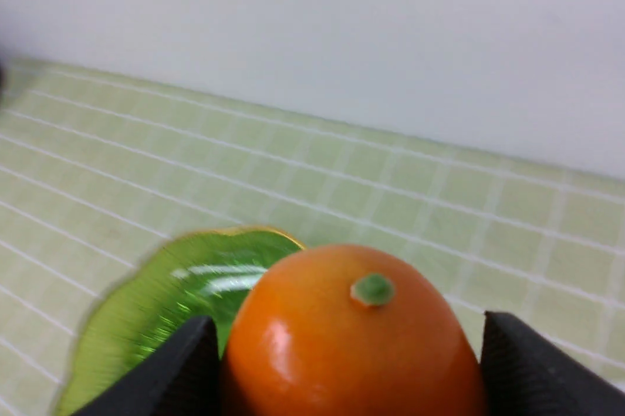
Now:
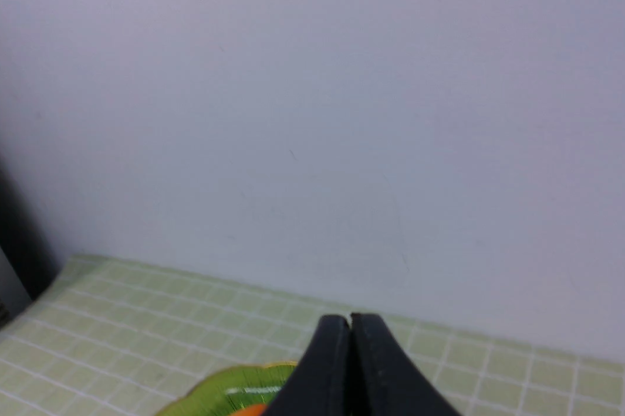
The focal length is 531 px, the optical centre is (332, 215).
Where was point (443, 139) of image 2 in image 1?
out of view
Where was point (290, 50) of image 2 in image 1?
out of view
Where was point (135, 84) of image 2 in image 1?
out of view
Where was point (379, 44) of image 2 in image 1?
out of view
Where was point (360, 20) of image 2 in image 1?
out of view
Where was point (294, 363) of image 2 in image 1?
[275, 218]
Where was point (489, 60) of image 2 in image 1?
out of view
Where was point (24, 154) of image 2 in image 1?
out of view
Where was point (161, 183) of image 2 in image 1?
out of view
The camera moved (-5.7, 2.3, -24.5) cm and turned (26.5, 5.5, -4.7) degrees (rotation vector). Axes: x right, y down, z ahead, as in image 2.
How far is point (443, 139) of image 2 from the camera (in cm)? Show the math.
In image 1: out of view, so can't triangulate
Estimated depth ≈ 53.2 cm
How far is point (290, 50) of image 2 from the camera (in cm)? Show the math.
In image 1: out of view, so can't triangulate
Estimated depth ≈ 54.0 cm
